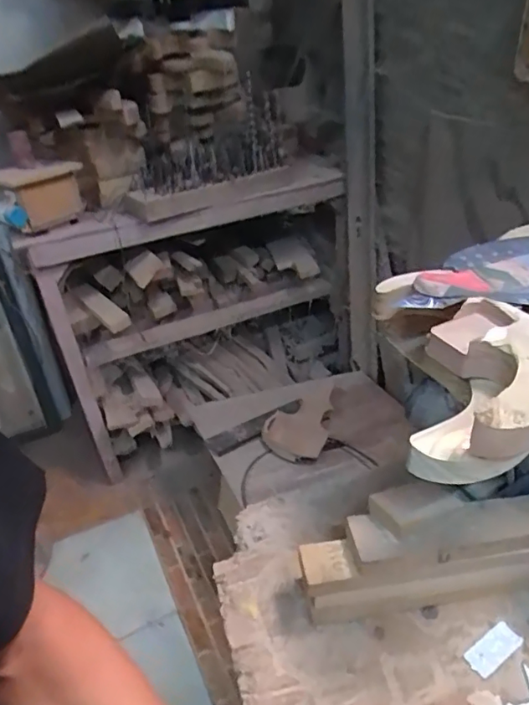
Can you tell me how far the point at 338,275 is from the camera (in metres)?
1.704

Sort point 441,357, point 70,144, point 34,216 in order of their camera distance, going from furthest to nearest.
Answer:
point 70,144, point 34,216, point 441,357

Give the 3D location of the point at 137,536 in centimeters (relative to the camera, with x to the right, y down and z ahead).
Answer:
(-39.8, 57.7, 164.0)

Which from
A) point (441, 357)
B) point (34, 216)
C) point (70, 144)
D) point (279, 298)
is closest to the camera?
point (441, 357)

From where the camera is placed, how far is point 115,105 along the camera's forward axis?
4.197 feet

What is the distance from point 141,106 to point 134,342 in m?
0.629

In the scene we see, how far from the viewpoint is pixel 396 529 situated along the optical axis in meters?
0.634

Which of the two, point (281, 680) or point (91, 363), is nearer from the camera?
point (281, 680)

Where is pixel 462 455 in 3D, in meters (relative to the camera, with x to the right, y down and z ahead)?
(0.181, 0.095, 0.479)

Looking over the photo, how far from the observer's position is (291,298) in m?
1.707

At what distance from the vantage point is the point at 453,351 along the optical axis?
1.814 feet

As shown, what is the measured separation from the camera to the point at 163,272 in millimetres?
1433

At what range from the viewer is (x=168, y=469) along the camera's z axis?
5.966 feet

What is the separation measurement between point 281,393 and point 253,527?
91.5 centimetres

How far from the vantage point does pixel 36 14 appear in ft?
4.416

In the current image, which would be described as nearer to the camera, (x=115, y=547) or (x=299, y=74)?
(x=299, y=74)

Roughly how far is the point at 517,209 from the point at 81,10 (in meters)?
1.187

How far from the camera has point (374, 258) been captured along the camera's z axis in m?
1.565

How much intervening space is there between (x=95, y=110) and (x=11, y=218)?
0.359 metres

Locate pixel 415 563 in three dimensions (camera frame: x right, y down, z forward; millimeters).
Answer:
(183, 256, 632)

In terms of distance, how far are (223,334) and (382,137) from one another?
74.3cm

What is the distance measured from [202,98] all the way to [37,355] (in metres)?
1.028

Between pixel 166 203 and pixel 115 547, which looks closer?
pixel 166 203
